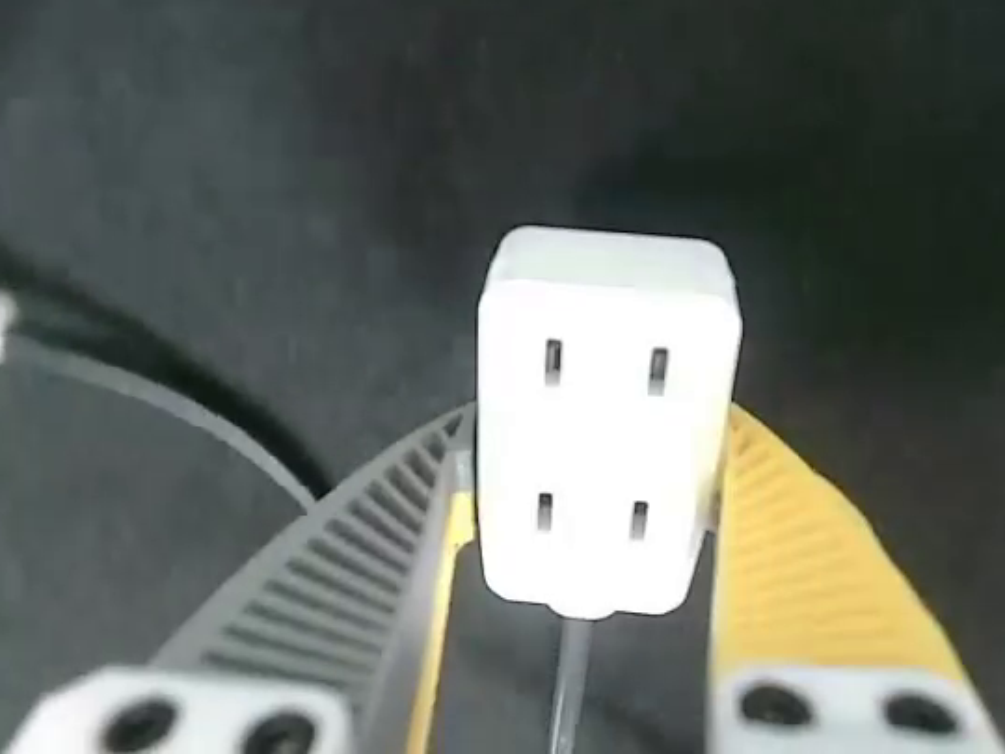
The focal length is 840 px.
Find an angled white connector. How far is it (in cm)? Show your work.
Position in the image: (609, 330)
Edge pixels: (478, 416), (723, 435)
Apparent size = sqrt((723 - 478)^2 + (435 - 416)^2) = 246 px
Real size: about 3.1 cm
Distance = focal length * real size / apparent size = 840 * 3.1 / 246 = 10.6 cm
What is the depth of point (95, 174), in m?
0.112
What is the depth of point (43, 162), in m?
0.110
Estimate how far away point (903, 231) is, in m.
0.121
